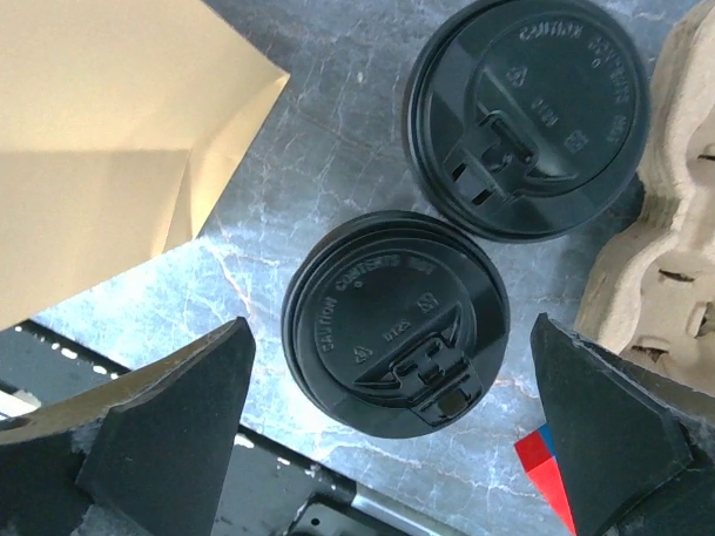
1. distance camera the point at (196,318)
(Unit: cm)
32.0 cm
